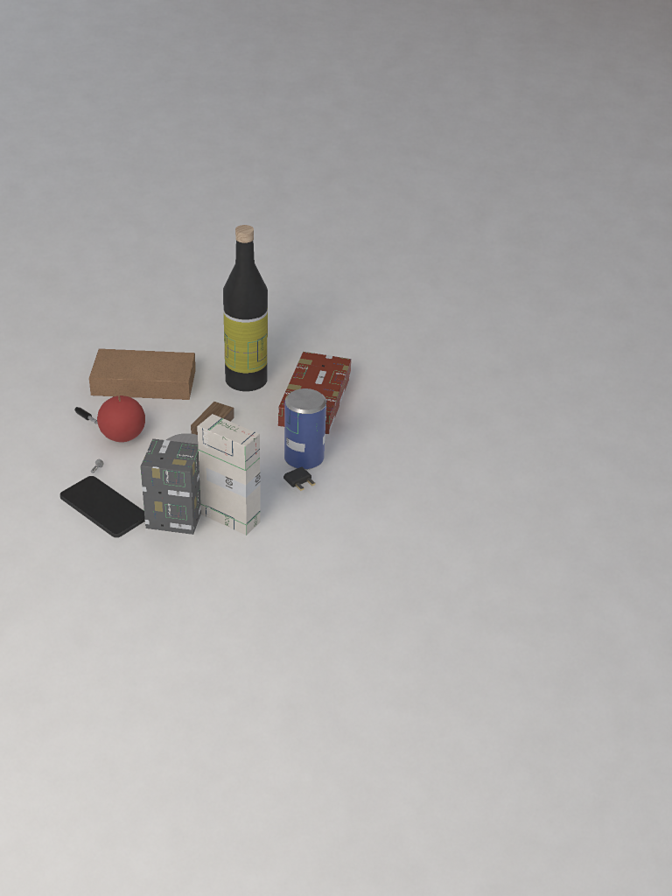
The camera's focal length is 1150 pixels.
What gripper opening do I need for the box at (229, 473)? I need it in m.
Answer: 0.1 metres
Need to know the nearer one: the box at (229, 473) or the bottle.
Answer: the box
Can the hand, opened 0.2 metres, get around the bottle?
Answer: yes
check: width of the can at (304, 429) < 0.13 metres?
Answer: yes
